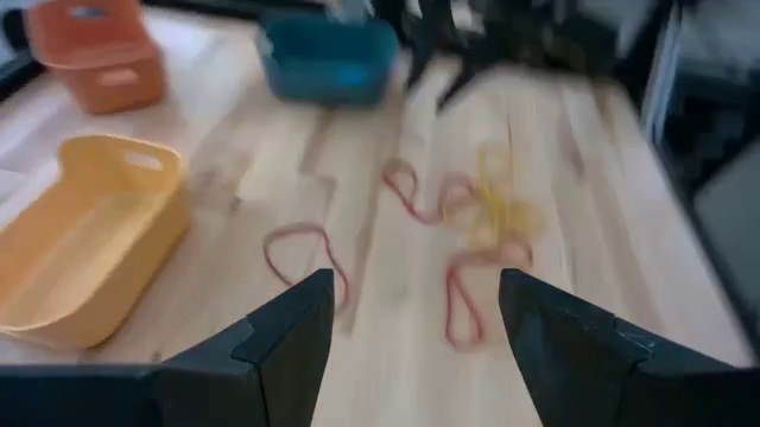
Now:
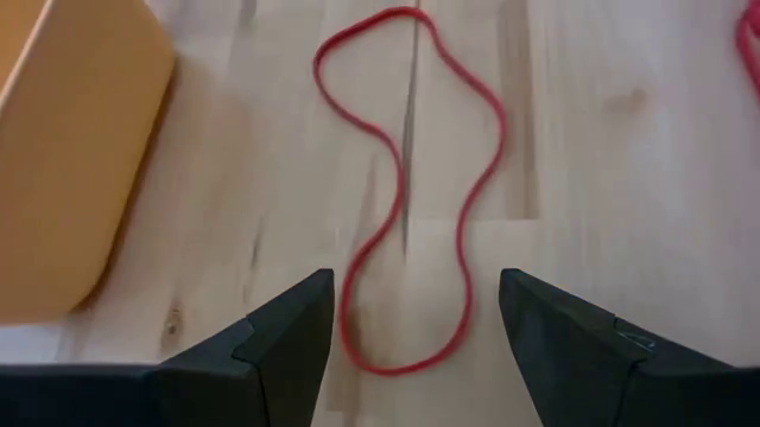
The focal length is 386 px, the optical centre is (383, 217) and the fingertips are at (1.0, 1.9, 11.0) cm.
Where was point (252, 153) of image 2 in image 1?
[221, 282]
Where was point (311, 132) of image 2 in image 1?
[256, 278]
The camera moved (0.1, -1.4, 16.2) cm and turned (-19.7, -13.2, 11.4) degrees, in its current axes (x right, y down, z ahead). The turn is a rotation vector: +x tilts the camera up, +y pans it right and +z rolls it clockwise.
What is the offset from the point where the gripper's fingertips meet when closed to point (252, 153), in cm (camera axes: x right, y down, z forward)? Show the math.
Match in image 1: (221, 282)
Lens distortion: small
Corrected for the turn = (221, 282) rotated by (19.7, 13.2, -11.4) degrees = (321, 169)
Parallax in x = 321 − 252 = 69 px
Pixels from centre = 321 − 383 = -62 px
Depth = (focal length × move right − pixels from centre × move ahead) / parallax = (386 × 0.1 − (-62) × 16.2) / 69 = (38.6 − (-1004.4)) / 69 = 1043 / 69 = 15.1 cm
Right of the camera = (x − centre x) × depth / focal length = (252 − 383) × 15.1 / 386 = -5.1 cm
Down from the camera = (y − centre y) × depth / focal length = (153 − 217) × 15.1 / 386 = -2.5 cm
Offset = (right, down, depth) − fingertips = (-5.1, -2.5, 15.1) − (1.0, 1.9, 11.0) = (-6.1, -4.4, 4.1) cm
Between the fingers? no
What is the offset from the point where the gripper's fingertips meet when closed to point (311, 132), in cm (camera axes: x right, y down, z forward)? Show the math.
Match in image 1: (256, 278)
Lens distortion: small
Corrected for the turn = (256, 278) rotated by (19.7, 13.2, -11.4) degrees = (350, 159)
Parallax in x = 350 − 311 = 39 px
Pixels from centre = 350 − 383 = -33 px
Depth = (focal length × move right − pixels from centre × move ahead) / parallax = (386 × 0.1 − (-33) × 16.2) / 39 = (38.6 − (-534.6)) / 39 = 573.2 / 39 = 14.7 cm
Right of the camera = (x − centre x) × depth / focal length = (311 − 383) × 14.7 / 386 = -2.7 cm
Down from the camera = (y − centre y) × depth / focal length = (132 − 217) × 14.7 / 386 = -3.2 cm
Offset = (right, down, depth) − fingertips = (-2.7, -3.2, 14.7) − (1.0, 1.9, 11.0) = (-3.7, -5.1, 3.7) cm
Between the fingers? no
